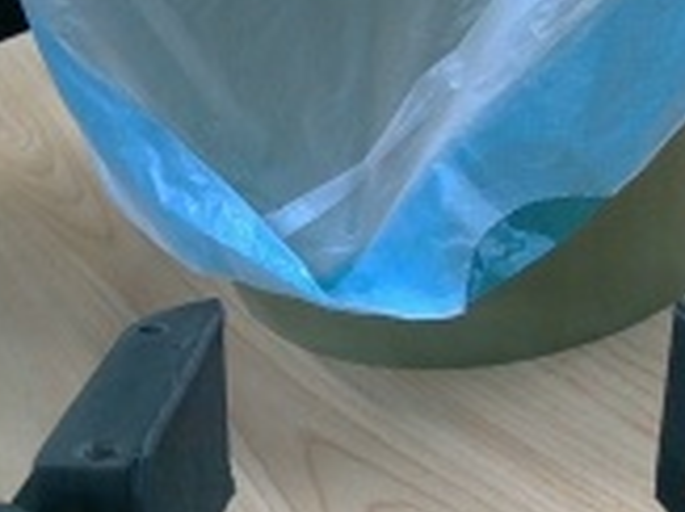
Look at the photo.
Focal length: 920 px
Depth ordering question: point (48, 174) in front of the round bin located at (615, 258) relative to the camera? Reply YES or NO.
NO.

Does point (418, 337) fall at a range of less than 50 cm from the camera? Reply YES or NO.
YES.

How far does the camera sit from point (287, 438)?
That's 22.2 cm.

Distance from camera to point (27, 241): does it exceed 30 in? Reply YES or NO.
NO.

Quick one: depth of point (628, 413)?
Its depth is about 20.4 cm.

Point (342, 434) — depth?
I'd say 21.9 cm.

